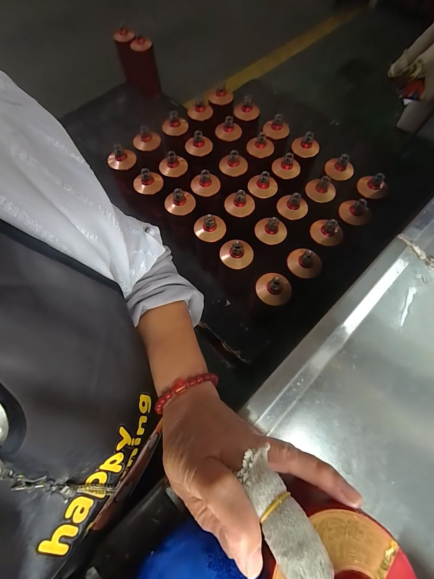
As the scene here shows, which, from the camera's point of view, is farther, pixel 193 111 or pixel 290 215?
pixel 193 111

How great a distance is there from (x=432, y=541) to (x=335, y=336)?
9.44 inches

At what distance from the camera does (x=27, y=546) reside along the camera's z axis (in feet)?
0.57

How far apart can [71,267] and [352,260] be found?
613 millimetres

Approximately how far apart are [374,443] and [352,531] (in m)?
0.22

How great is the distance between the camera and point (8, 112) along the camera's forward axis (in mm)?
154

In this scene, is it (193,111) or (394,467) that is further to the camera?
(193,111)

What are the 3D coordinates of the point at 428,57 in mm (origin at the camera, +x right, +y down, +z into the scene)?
(820, -899, 1000)

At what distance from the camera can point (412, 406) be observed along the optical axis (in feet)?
1.12

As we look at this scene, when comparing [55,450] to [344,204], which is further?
[344,204]

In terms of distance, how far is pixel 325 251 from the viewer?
0.64 meters

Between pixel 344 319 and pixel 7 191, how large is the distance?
1.271ft

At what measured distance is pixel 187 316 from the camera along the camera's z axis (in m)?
0.32

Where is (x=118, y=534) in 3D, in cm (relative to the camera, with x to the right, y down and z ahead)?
(-10.0, 24.9, 26.2)

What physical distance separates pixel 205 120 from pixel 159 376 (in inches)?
33.06

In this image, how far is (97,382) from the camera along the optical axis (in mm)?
204

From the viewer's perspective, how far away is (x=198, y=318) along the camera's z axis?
0.37m

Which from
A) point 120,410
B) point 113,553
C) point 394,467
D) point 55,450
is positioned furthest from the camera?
point 394,467

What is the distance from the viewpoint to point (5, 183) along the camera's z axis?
0.16 metres

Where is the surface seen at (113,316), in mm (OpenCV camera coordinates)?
(-91, 24, 226)

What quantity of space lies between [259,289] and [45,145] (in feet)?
1.58

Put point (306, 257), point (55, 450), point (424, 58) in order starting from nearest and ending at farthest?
point (55, 450) → point (306, 257) → point (424, 58)

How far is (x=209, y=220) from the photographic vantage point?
612 mm
